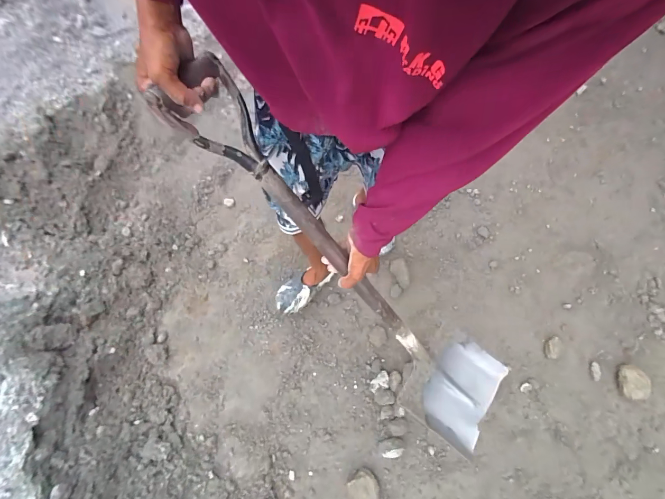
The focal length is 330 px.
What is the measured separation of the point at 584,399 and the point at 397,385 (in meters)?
0.68

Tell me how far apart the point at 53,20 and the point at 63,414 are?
2018 mm

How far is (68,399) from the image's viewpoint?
41.25 inches

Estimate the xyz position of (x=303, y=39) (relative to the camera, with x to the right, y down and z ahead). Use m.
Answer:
(-0.027, -0.193, 0.300)

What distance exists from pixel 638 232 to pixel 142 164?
2108 mm

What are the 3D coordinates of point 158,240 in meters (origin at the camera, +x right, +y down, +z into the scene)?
(-0.725, -0.036, 1.361)

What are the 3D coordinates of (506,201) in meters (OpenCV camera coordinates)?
(0.697, -0.192, 1.313)

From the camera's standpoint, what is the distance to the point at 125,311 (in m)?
1.27

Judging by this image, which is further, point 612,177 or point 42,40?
point 42,40

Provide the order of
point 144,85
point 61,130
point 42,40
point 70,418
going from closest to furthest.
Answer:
1. point 144,85
2. point 70,418
3. point 61,130
4. point 42,40

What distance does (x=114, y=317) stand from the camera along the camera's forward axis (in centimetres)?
124.3

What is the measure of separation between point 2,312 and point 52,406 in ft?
1.44

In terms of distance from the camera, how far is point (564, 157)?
53.62 inches

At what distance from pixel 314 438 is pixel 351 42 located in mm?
1209

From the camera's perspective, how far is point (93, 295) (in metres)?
1.24

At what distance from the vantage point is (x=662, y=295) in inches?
48.88

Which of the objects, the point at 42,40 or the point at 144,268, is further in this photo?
the point at 42,40

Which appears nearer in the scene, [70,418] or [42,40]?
[70,418]

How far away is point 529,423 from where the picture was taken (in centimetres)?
113.7

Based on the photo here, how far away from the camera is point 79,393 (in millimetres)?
1073

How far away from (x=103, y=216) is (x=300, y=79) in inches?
55.05

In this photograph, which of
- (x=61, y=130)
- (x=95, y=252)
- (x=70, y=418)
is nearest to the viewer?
(x=70, y=418)

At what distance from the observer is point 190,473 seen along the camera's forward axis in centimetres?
111.4
